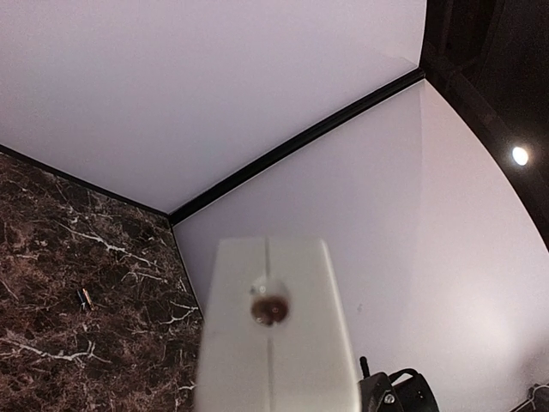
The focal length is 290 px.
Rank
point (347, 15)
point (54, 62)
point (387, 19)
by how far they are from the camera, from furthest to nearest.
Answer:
point (387, 19), point (347, 15), point (54, 62)

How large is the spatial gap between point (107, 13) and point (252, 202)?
658mm

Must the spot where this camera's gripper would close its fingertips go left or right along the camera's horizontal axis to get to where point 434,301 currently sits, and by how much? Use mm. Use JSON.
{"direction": "right", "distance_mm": 424}

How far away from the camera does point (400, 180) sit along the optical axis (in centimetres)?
75.2

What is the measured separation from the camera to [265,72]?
60.3cm

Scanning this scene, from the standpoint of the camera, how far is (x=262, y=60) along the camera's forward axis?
0.57 metres

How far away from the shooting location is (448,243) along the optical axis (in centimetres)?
66.5

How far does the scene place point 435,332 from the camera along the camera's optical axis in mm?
619

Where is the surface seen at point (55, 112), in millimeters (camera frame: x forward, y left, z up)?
(430, 394, 177)

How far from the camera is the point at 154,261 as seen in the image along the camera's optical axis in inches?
28.02

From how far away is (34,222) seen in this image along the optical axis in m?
0.41

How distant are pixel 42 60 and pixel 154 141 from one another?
1.070 feet

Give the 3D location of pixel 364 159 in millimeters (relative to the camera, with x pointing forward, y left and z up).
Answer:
(806, -277, 137)

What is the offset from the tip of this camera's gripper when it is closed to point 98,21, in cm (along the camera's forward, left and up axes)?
(24.8, 26.4, 34.2)

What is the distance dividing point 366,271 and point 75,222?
0.70 metres

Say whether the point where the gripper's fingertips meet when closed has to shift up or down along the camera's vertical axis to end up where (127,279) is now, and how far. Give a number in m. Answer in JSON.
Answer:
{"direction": "down", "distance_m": 0.103}

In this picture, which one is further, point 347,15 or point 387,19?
point 387,19

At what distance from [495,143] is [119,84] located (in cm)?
288.9

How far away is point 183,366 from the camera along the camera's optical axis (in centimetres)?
57.9

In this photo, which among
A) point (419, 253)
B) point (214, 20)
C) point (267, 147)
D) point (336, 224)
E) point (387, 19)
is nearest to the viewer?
point (214, 20)

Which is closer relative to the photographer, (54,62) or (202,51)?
(54,62)

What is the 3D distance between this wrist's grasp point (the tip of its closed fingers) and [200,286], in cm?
84.3

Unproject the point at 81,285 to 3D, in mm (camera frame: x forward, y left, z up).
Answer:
(455, 341, -144)

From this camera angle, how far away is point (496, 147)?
6.919 ft

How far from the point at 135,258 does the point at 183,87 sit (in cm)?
40.2

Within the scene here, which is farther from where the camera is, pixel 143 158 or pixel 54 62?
pixel 143 158

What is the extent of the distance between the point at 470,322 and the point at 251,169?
2.514 feet
